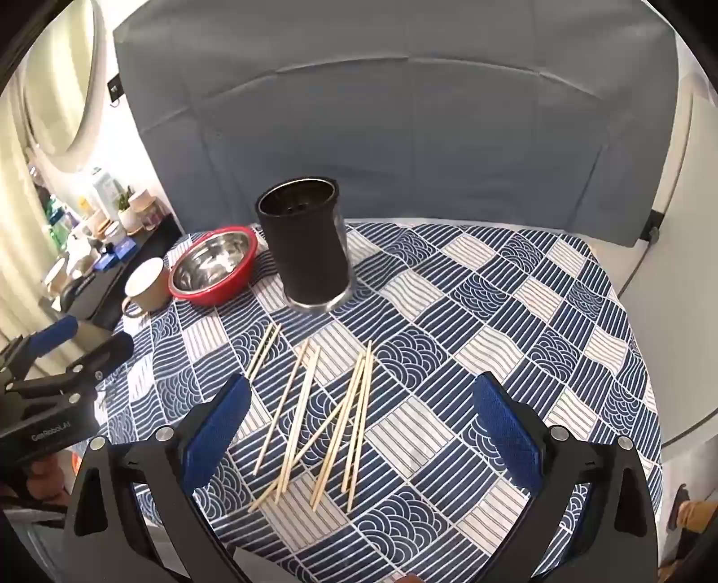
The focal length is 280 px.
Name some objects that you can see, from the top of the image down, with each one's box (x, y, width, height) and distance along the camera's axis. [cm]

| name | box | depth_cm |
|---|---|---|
| black cylindrical container | [256, 177, 96, 136] | 29.6 |
| blue patterned tablecloth | [96, 222, 565, 361] | 38.5 |
| red metal bowl | [169, 226, 88, 80] | 46.9 |
| beige mug | [122, 257, 49, 61] | 39.1 |
| wooden chopstick | [275, 347, 46, 156] | 25.7 |
| wooden chopstick | [310, 353, 54, 158] | 24.6 |

